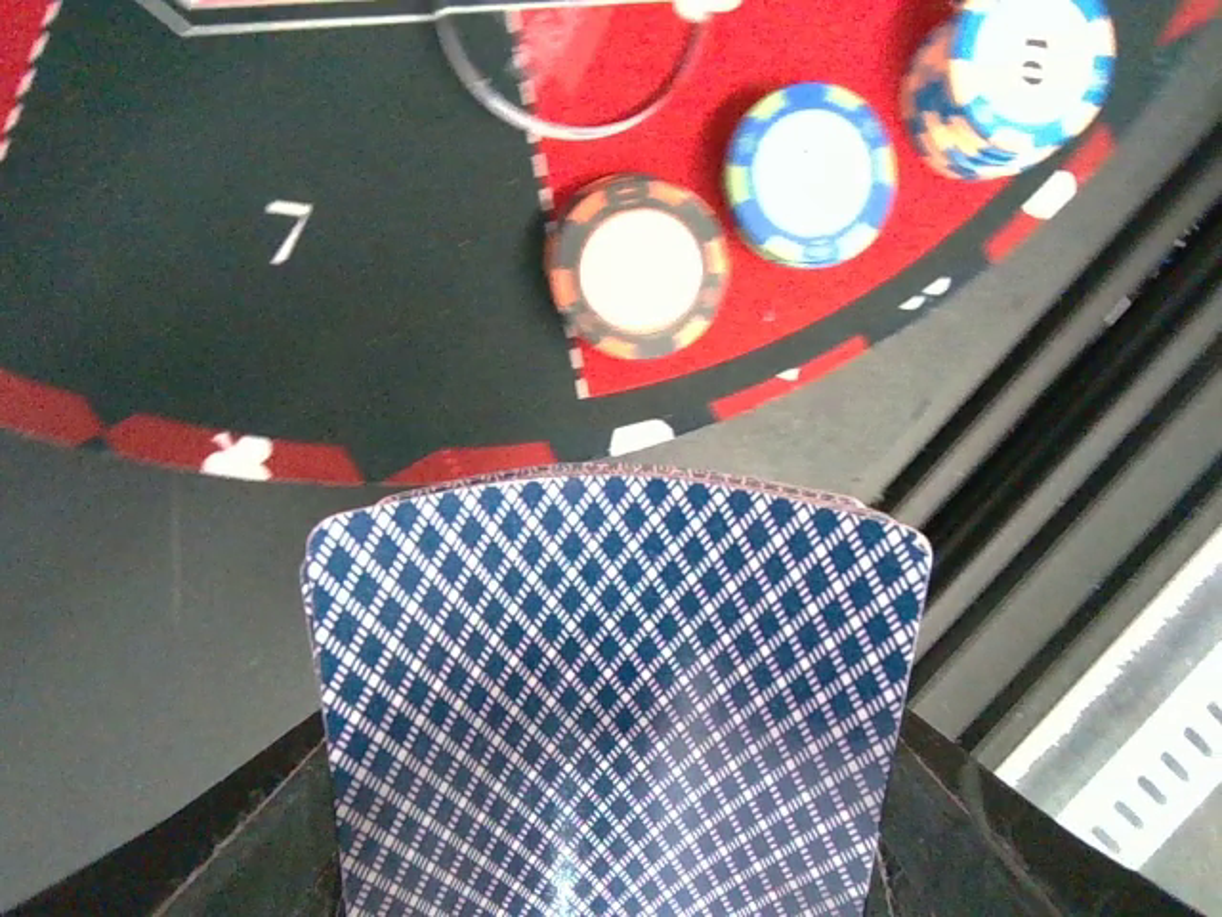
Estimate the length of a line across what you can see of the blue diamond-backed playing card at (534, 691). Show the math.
Physical span ≈ 5.8 cm
Endpoints: (321, 691), (904, 691)
Apparent span = 904 - 321 = 583 px
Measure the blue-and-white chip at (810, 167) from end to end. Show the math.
Physical span ≈ 4.1 cm
Endpoints: (810, 83), (810, 266)
Apparent span = 266 - 83 = 183 px
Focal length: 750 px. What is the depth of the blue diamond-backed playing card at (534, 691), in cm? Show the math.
Depth = focal length · physical span / apparent span = 750 · 5.8 / 583 = 7.5 cm
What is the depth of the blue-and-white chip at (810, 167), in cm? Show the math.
Depth = focal length · physical span / apparent span = 750 · 4.1 / 183 = 16.8 cm
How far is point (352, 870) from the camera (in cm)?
7.7
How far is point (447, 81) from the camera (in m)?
0.167
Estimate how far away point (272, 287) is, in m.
0.169
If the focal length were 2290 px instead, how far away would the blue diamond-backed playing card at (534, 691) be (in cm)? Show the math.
Depth = focal length · physical span / apparent span = 2290 · 5.8 / 583 = 22.8 cm
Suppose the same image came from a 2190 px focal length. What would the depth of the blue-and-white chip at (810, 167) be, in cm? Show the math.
Depth = focal length · physical span / apparent span = 2190 · 4.1 / 183 = 49.1 cm
